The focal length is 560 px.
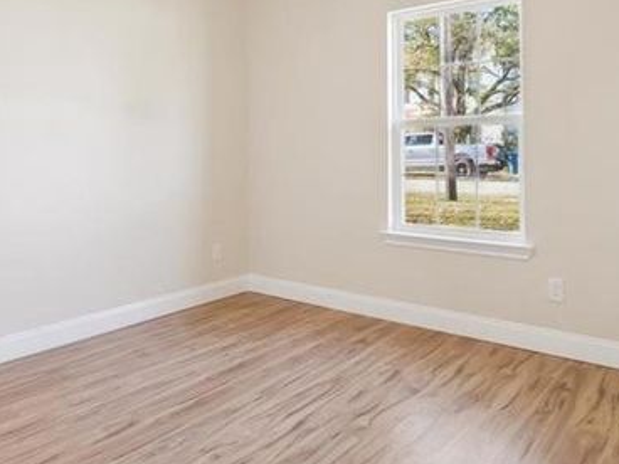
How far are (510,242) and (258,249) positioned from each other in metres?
2.03

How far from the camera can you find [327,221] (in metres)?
4.15

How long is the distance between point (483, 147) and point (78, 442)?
265 cm

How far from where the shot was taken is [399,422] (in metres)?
2.52

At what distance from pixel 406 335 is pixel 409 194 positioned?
91 cm

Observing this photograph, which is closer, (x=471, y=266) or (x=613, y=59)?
(x=613, y=59)

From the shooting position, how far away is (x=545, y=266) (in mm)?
3213

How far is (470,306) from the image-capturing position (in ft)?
11.6

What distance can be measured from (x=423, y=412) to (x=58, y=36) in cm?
283

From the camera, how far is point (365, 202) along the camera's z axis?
3.93 m

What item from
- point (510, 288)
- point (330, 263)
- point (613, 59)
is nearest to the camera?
point (613, 59)

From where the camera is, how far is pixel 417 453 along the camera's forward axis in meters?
2.28

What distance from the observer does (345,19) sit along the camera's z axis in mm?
3799

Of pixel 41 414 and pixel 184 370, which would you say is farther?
pixel 184 370

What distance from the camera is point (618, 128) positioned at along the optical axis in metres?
2.87

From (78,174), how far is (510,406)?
8.77 ft

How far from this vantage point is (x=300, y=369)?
3073mm

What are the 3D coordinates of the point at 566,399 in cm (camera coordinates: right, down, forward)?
(115, 71, 272)

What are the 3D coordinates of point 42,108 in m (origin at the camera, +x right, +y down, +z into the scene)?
(-1.57, -0.74, 3.15)

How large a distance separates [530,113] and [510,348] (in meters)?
1.33

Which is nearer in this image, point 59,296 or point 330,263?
point 59,296

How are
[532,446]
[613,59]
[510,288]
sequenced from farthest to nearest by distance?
[510,288]
[613,59]
[532,446]

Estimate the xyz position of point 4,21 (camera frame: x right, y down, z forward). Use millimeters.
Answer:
(-1691, -1180, 2887)
